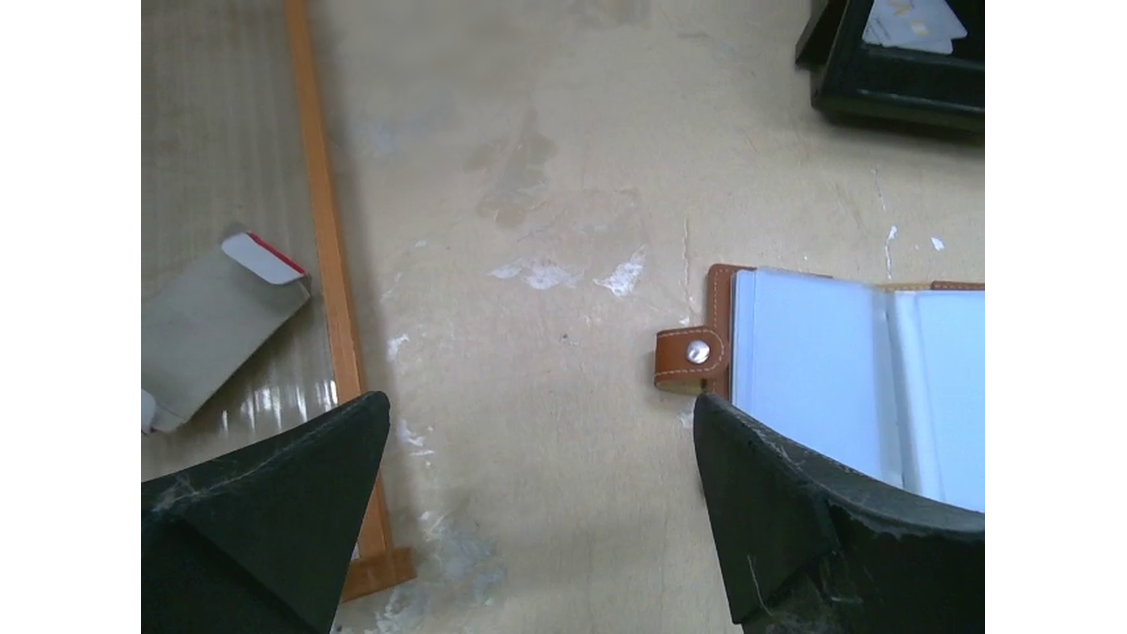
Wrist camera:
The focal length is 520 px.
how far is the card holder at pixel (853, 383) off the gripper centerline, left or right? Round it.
right 0.13 meters

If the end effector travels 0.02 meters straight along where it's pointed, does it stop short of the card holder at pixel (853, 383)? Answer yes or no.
yes

